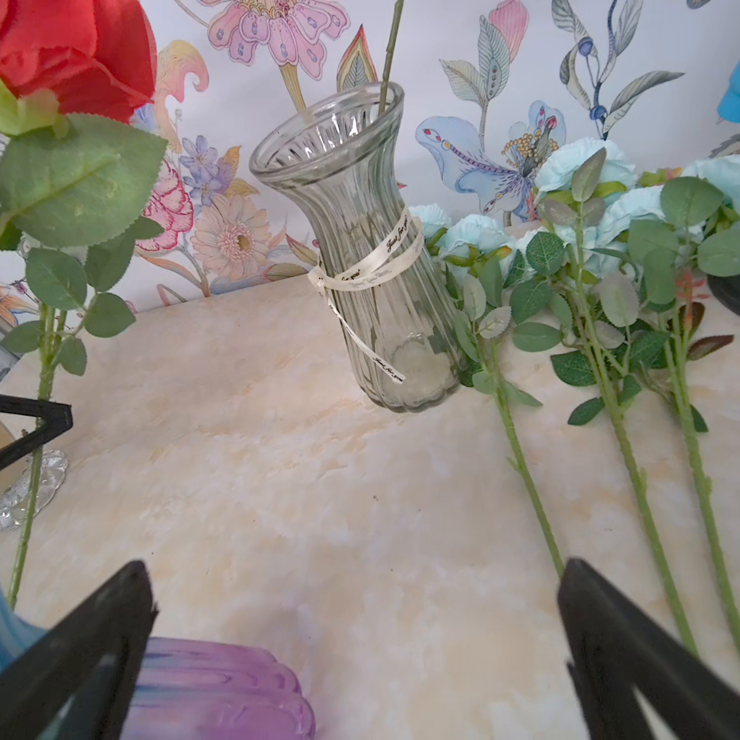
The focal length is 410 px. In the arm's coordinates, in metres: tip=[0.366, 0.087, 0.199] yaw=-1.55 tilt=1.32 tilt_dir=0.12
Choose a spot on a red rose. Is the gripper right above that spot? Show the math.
Red rose: at (77, 47)
Going straight down, the gripper lands at: (485, 734)
Gap right in the image ~ -0.062 m
Gap up in the image ~ 0.132 m
Image right, in the arm's axes = (cos(yaw), sin(yaw)) = (cos(-1.55), sin(-1.55)) = (0.021, -1.000)
Image up, in the arm's axes = (-sin(yaw), cos(yaw)) = (1.000, 0.021)
Move = gap right * image right + gap up * image up = -0.062 * (0.021, -1.000) + 0.132 * (1.000, 0.021) = (0.131, 0.065) m
Target = tip + move = (0.366, 0.087) + (0.131, 0.065) = (0.497, 0.152) m
Length of the move = sqrt(0.131**2 + 0.065**2) = 0.146 m
Lined up (within 0.02 m)? 0.146 >= 0.02, so no
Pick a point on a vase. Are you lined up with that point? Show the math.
Vase: at (324, 160)
Going straight down, the gripper lands at: (485, 734)
Gap right in the image ~ -0.006 m
Gap up in the image ~ 0.183 m
Image right, in the arm's axes = (cos(yaw), sin(yaw)) = (cos(-1.55), sin(-1.55)) = (0.021, -1.000)
Image up, in the arm's axes = (-sin(yaw), cos(yaw)) = (1.000, 0.021)
Move = gap right * image right + gap up * image up = -0.006 * (0.021, -1.000) + 0.183 * (1.000, 0.021) = (0.183, 0.010) m
Target = tip + move = (0.366, 0.087) + (0.183, 0.010) = (0.549, 0.097) m
Length of the move = sqrt(0.183**2 + 0.010**2) = 0.183 m
Lined up (within 0.02 m)? 0.183 >= 0.02, so no
